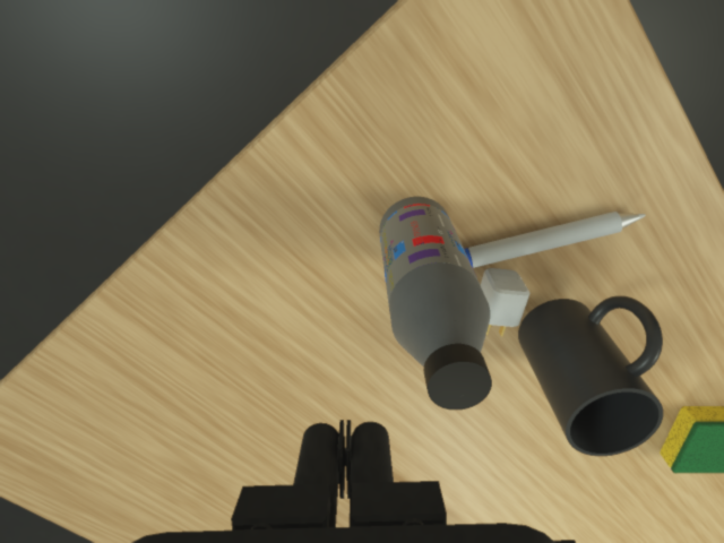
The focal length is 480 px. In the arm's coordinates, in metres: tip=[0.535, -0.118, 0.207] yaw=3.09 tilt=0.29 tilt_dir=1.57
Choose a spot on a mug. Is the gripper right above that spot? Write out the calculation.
Mug: at (593, 372)
Where the gripper would land: (347, 201)
Gap right in the image ≈ 0.165 m
Gap up in the image ≈ -0.096 m
Image right, in the arm's axes = (cos(yaw), sin(yaw)) = (cos(3.09), sin(3.09)) = (-0.999, 0.052)
Image up, in the arm's axes = (-sin(yaw), cos(yaw)) = (-0.052, -0.999)
Move = gap right × image right + gap up × image up = 0.165 × (-0.999, 0.052) + (-0.096) × (-0.052, -0.999) = (-0.160, 0.104) m
New position = tip + move = (0.535, -0.118) + (-0.160, 0.104) = (0.375, -0.014) m
Distance to move = √((-0.160)² + 0.104²) = 0.191 m
Lined up (within 0.02 m)? 0.191 ≥ 0.02, so no
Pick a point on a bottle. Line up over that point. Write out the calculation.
Bottle: at (436, 301)
Where the gripper would land: (347, 201)
Gap right in the image ≈ 0.046 m
Gap up in the image ≈ -0.004 m
Image right, in the arm's axes = (cos(yaw), sin(yaw)) = (cos(3.09), sin(3.09)) = (-0.999, 0.052)
Image up, in the arm's axes = (-sin(yaw), cos(yaw)) = (-0.052, -0.999)
Move = gap right × image right + gap up × image up = 0.046 × (-0.999, 0.052) + (-0.004) × (-0.052, -0.999) = (-0.046, 0.006) m
New position = tip + move = (0.535, -0.118) + (-0.046, 0.006) = (0.489, -0.112) m
Distance to move = √((-0.046)² + 0.006²) = 0.046 m
Lined up to begin with (within 0.02 m)? 0.046 ≥ 0.02, so no
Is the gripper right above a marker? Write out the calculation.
Marker: at (550, 238)
Where the gripper would land: (347, 201)
Gap right in the image ≈ 0.152 m
Gap up in the image ≈ -0.028 m
Image right, in the arm's axes = (cos(yaw), sin(yaw)) = (cos(3.09), sin(3.09)) = (-0.999, 0.052)
Image up, in the arm's axes = (-sin(yaw), cos(yaw)) = (-0.052, -0.999)
Move = gap right × image right + gap up × image up = 0.152 × (-0.999, 0.052) + (-0.028) × (-0.052, -0.999) = (-0.150, 0.036) m
New position = tip + move = (0.535, -0.118) + (-0.150, 0.036) = (0.385, -0.082) m
Distance to move = √((-0.150)² + 0.036²) = 0.154 m
Lined up (within 0.02 m)? 0.154 ≥ 0.02, so no
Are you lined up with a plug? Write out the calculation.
Plug: at (505, 296)
Where the gripper would land: (347, 201)
Gap right in the image ≈ 0.116 m
Gap up in the image ≈ -0.065 m
Image right, in the arm's axes = (cos(yaw), sin(yaw)) = (cos(3.09), sin(3.09)) = (-0.999, 0.052)
Image up, in the arm's axes = (-sin(yaw), cos(yaw)) = (-0.052, -0.999)
Move = gap right × image right + gap up × image up = 0.116 × (-0.999, 0.052) + (-0.065) × (-0.052, -0.999) = (-0.113, 0.071) m
New position = tip + move = (0.535, -0.118) + (-0.113, 0.071) = (0.422, -0.047) m
Distance to move = √((-0.113)² + 0.071²) = 0.133 m
Lined up (within 0.02 m)? 0.133 ≥ 0.02, so no
